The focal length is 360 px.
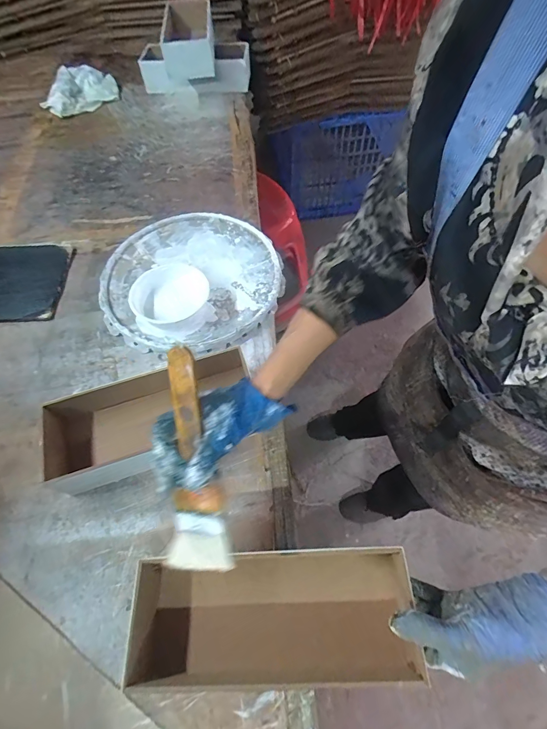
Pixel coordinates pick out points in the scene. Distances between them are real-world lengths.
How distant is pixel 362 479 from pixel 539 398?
1049 millimetres

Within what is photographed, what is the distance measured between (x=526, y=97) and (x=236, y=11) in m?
1.370

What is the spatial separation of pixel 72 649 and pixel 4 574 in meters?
0.118

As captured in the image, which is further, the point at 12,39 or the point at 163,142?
the point at 12,39

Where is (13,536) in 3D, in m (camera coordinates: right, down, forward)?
(-0.311, 0.206, 0.428)

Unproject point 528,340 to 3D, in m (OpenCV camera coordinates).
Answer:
(0.126, -0.012, 0.178)

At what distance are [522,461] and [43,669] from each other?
549 millimetres

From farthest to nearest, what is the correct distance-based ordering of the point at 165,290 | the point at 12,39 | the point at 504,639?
the point at 12,39 > the point at 165,290 > the point at 504,639

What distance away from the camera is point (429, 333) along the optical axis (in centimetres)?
51.8

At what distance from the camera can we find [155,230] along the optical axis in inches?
26.18

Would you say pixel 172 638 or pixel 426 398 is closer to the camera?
pixel 172 638

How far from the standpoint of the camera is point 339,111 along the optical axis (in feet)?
4.725

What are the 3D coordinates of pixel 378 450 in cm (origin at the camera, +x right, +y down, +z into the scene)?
(35.3, 29.1, 121.2)

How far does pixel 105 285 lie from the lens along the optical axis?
1.941 feet

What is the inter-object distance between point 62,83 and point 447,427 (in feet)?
3.877

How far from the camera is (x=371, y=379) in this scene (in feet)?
4.248

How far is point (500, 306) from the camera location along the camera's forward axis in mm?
191

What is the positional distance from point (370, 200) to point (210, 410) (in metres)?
0.236

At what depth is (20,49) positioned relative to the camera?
3.564 ft

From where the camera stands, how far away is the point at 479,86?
0.607ft

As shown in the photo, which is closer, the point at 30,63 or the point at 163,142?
the point at 163,142

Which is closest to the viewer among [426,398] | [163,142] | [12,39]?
[426,398]

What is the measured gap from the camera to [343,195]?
1.761 metres
